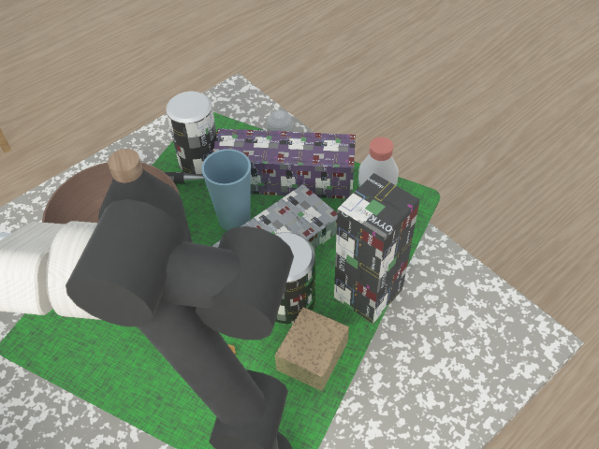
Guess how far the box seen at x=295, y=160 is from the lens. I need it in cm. Looks like 96.1 centimetres.
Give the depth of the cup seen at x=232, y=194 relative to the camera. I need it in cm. It's roughly 89.7 centimetres from the lens.
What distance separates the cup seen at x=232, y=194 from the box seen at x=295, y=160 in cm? It comes to 11.7 centimetres.
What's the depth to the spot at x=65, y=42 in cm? That's 267.5 centimetres.
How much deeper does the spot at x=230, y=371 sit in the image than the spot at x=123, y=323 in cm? The gap is 9.3 centimetres.
